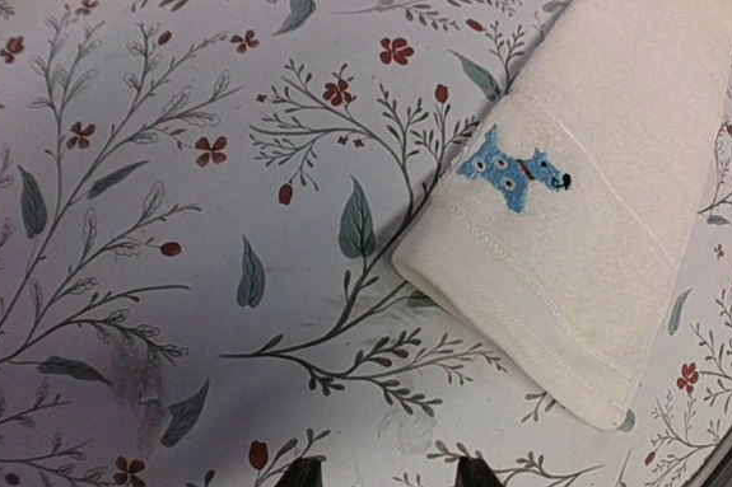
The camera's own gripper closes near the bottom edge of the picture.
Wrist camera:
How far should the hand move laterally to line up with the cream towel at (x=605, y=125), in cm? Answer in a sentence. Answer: To line the gripper up with the cream towel at (x=605, y=125), it needs to move 11.4 cm right.
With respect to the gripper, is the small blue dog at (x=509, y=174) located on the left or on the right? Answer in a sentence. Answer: With the gripper as reference, the small blue dog at (x=509, y=174) sits to the right.
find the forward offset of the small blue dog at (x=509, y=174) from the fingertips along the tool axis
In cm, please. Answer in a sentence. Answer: The remaining forward travel before the fingers are even with the small blue dog at (x=509, y=174) is 11.2 cm.
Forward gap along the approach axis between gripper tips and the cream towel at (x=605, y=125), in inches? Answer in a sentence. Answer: The gripper's remaining advance to be level with the cream towel at (x=605, y=125) is 5.9 in.
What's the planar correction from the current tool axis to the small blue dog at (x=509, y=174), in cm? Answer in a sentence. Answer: The sideways and vertical offset from the gripper's axis to the small blue dog at (x=509, y=174) is 5.1 cm right and 4.3 cm up.
